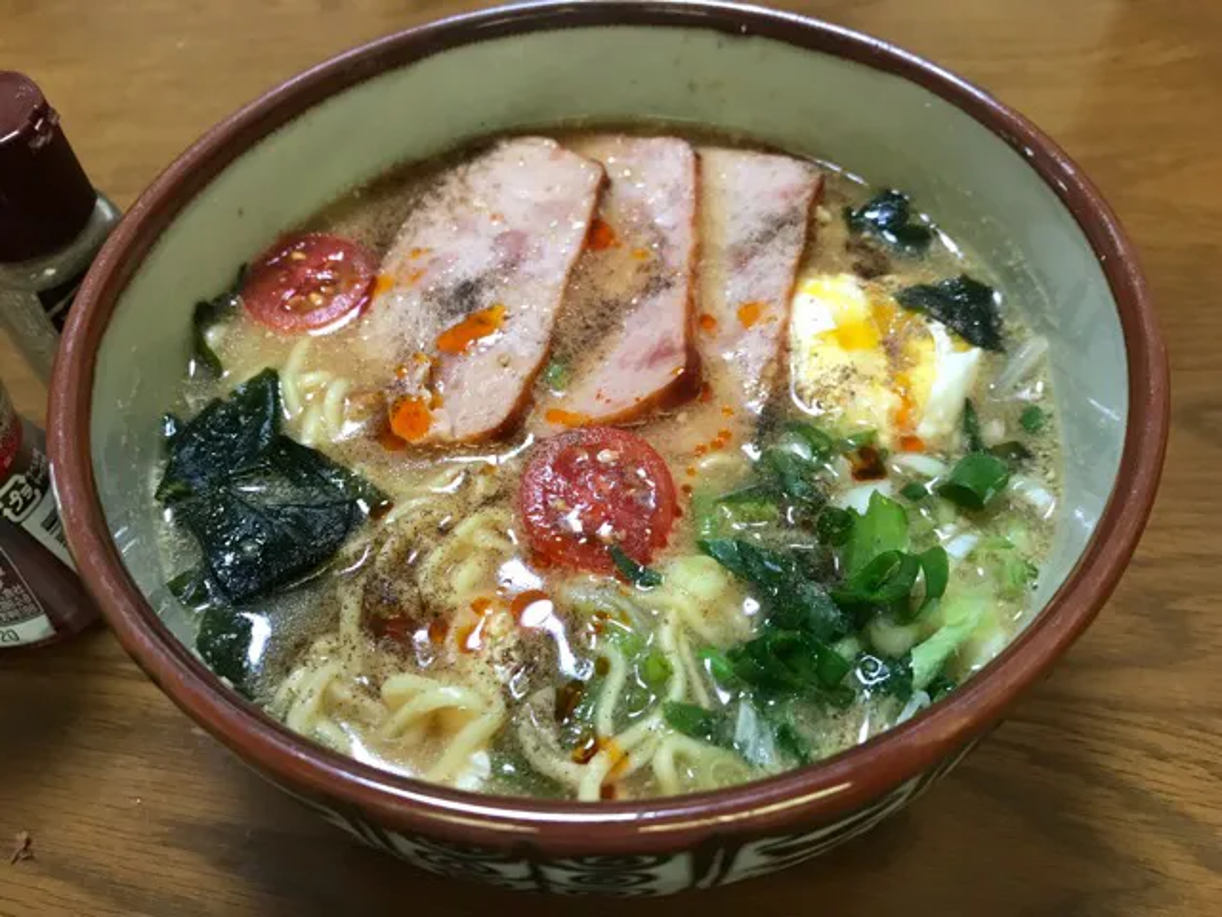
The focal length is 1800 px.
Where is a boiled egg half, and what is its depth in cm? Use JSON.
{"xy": [877, 363], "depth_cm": 32.4}
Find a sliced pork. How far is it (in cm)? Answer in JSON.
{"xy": [476, 291], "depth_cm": 33.9}
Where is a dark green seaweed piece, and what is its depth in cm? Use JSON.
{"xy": [264, 537], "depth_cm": 30.3}
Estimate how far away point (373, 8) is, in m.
0.43
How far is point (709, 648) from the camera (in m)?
0.29
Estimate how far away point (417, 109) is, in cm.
35.2
